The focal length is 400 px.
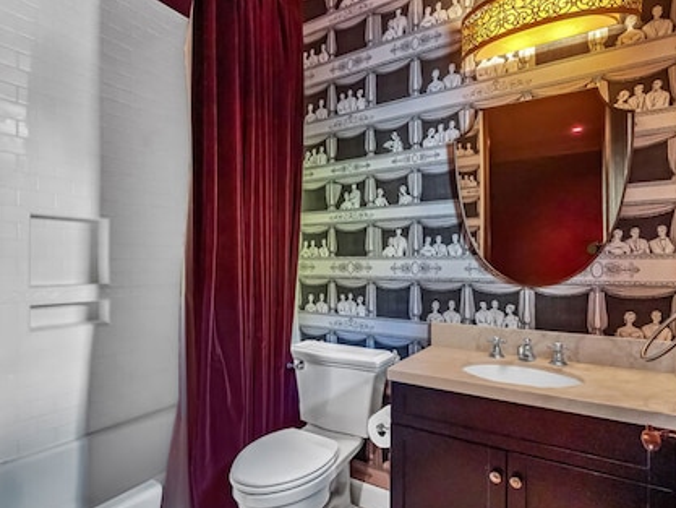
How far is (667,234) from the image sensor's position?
1406 mm

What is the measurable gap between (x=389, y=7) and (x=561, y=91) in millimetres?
912

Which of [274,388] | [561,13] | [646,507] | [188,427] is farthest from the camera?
[274,388]

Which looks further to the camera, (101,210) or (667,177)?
(101,210)

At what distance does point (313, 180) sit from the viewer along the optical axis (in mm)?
2193

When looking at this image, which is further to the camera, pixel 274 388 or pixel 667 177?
pixel 274 388

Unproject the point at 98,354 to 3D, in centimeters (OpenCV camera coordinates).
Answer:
(-113, 47, 187)

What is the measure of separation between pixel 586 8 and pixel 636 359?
1.20 metres

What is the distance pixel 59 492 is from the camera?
168cm

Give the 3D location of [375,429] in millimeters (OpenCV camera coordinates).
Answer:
(149, 721, 1694)

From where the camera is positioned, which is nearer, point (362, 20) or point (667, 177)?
point (667, 177)

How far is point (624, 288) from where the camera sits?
1464 millimetres

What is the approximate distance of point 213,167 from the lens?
1652 millimetres

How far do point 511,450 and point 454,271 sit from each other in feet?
2.46

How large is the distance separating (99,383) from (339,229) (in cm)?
137

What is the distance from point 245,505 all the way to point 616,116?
74.8 inches

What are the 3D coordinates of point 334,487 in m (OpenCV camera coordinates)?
(-0.02, 1.07, 1.89)

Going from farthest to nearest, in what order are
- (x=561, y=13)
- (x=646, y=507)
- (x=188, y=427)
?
(x=188, y=427)
(x=561, y=13)
(x=646, y=507)

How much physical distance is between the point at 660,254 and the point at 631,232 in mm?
108

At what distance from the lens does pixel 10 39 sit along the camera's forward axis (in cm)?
157

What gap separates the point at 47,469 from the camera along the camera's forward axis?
65.5 inches

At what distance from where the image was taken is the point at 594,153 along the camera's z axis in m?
1.51

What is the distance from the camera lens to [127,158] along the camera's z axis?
201 cm
